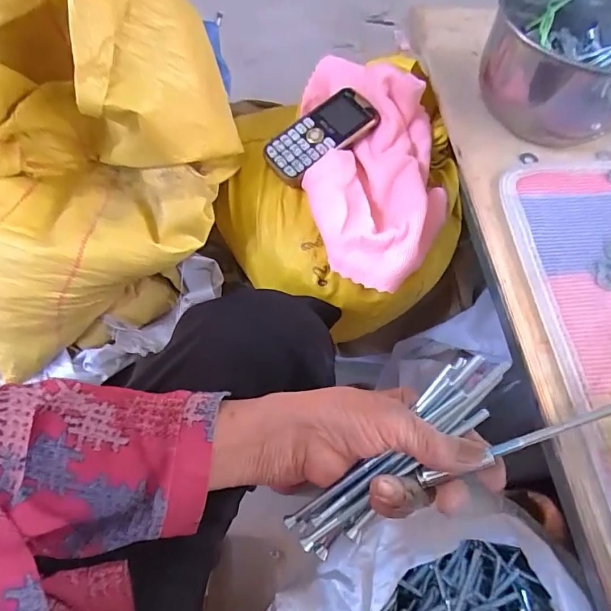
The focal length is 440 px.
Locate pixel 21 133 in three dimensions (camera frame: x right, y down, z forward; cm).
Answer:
(-27.5, -16.5, 44.3)

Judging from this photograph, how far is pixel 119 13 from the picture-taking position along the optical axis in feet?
1.219

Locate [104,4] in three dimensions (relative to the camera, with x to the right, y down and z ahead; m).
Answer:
(-0.156, -0.234, 0.359)

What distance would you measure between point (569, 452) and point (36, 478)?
14.16 inches

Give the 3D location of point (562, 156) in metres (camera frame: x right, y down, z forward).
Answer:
(0.250, -0.143, 0.428)

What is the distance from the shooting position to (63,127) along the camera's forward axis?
0.465m

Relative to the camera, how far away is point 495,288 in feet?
1.500

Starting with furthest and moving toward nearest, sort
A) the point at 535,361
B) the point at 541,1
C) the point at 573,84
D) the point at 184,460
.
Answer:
the point at 541,1
the point at 573,84
the point at 535,361
the point at 184,460

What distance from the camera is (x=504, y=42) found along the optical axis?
425mm

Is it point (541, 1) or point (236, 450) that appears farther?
point (541, 1)

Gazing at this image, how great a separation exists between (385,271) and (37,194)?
0.359 metres

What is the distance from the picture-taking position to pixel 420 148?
48.3 cm

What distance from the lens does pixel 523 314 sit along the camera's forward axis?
0.352 m

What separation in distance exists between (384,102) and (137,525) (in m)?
0.448

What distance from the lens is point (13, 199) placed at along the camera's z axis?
0.426 metres

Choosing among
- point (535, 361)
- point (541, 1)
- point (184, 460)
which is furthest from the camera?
point (541, 1)

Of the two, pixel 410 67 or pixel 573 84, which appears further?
pixel 410 67

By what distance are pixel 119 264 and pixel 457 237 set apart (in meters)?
0.365

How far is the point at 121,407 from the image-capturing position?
314 millimetres

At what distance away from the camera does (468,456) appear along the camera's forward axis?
0.816ft

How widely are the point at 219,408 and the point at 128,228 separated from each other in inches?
9.08

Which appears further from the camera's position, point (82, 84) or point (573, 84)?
point (573, 84)

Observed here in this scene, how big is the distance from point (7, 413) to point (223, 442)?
0.136 metres
